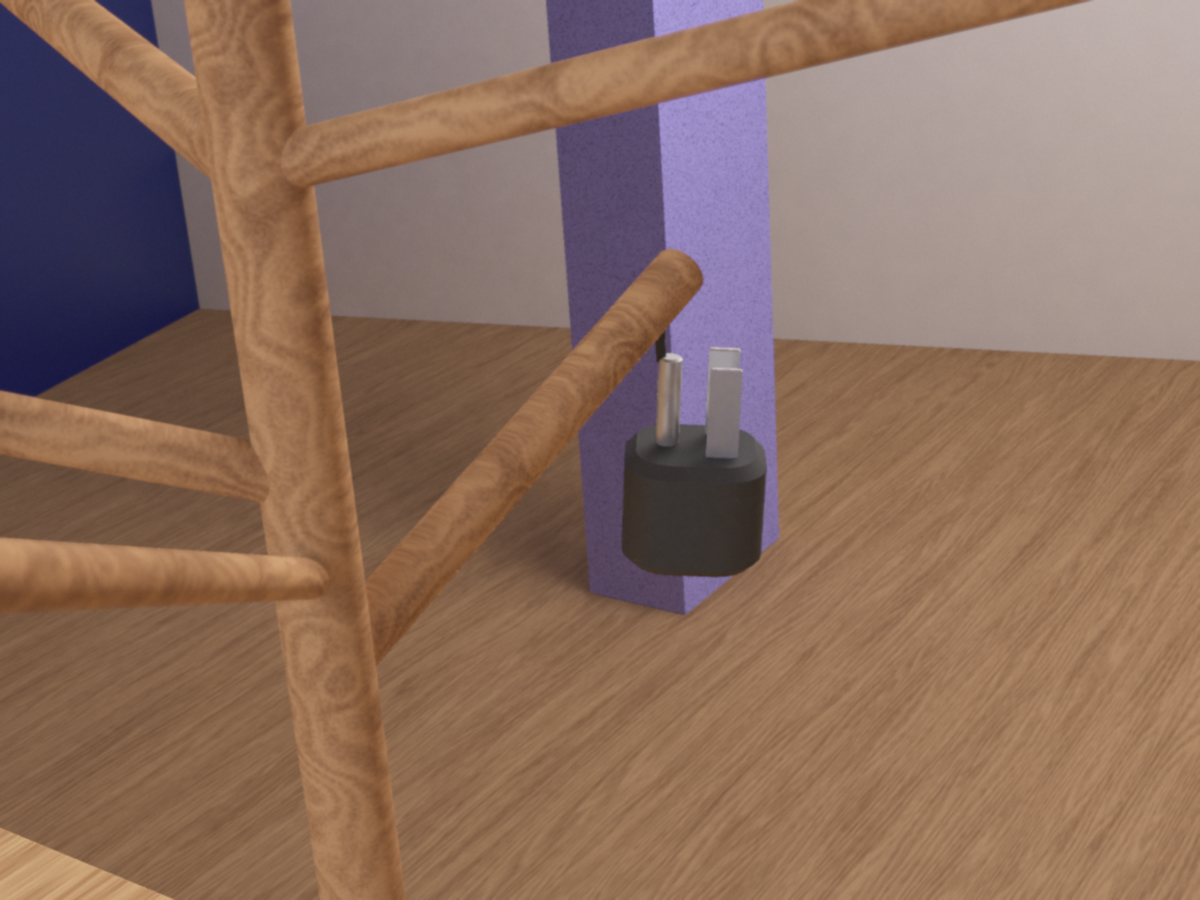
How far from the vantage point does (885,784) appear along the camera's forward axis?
82.53 inches

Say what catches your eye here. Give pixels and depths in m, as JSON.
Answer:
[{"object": "plug", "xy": [695, 481], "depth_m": 0.338}]

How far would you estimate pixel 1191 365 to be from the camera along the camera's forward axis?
3401 mm

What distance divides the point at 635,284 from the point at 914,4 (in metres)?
0.132

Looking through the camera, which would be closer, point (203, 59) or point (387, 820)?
point (203, 59)

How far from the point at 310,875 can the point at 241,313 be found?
1.841 meters

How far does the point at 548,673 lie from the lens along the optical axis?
94.86 inches

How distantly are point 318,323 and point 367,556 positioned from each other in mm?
2588

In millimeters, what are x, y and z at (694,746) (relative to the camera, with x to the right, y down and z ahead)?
(122, 381, 2206)

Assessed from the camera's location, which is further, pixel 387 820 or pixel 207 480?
pixel 387 820

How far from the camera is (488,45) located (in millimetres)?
3714

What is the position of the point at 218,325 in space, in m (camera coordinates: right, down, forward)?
(-0.911, -0.297, 4.097)

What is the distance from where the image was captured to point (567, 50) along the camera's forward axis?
2.312 m

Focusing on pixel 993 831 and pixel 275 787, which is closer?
pixel 993 831

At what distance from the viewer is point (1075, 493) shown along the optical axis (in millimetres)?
2863

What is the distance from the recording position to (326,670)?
0.275 m

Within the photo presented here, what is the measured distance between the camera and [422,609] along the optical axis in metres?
0.291

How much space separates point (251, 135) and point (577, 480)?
2816 millimetres
